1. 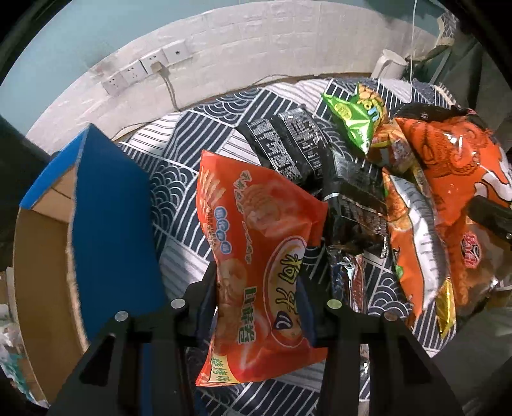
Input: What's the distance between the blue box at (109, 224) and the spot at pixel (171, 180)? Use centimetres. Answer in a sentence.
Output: Measured point to point, the blue box at (109, 224) and the spot at pixel (171, 180) are 9.5 cm apart.
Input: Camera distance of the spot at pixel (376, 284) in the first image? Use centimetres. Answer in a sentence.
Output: The depth of the spot at pixel (376, 284) in the first image is 17.0 cm.
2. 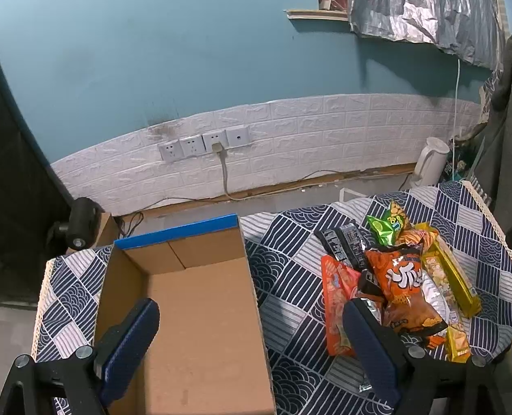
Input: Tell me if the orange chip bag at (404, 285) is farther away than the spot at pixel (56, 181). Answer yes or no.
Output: No
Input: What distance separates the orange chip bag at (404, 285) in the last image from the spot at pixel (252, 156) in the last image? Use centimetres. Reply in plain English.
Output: Straight-line distance, the orange chip bag at (404, 285) in the last image to the spot at pixel (252, 156) in the last image: 78.6 cm.
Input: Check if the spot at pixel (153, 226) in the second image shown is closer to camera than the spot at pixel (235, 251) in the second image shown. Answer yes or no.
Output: No
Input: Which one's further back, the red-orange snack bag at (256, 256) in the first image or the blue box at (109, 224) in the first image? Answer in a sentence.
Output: Comparing the red-orange snack bag at (256, 256) in the first image with the blue box at (109, 224) in the first image, the object at greater depth is the blue box.
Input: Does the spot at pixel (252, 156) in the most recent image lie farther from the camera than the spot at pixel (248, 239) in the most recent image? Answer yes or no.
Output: Yes
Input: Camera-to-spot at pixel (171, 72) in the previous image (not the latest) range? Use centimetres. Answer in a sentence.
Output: The distance between the lens and the spot at pixel (171, 72) in the previous image (not the latest) is 52.7 cm.
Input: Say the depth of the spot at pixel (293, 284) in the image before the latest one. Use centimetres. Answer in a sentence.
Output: The estimated depth of the spot at pixel (293, 284) in the image before the latest one from the camera is 11.0 cm.
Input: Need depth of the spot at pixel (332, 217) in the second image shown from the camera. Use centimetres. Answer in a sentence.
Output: From where the picture was taken, the spot at pixel (332, 217) in the second image shown is about 47.6 cm away.
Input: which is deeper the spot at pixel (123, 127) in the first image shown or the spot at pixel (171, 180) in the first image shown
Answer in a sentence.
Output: Of the spot at pixel (123, 127) in the first image shown and the spot at pixel (171, 180) in the first image shown, the camera is farther from the spot at pixel (123, 127) in the first image shown.
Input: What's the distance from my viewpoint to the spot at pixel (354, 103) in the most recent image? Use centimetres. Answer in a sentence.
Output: The distance between the lens and the spot at pixel (354, 103) in the most recent image is 84.8 cm.
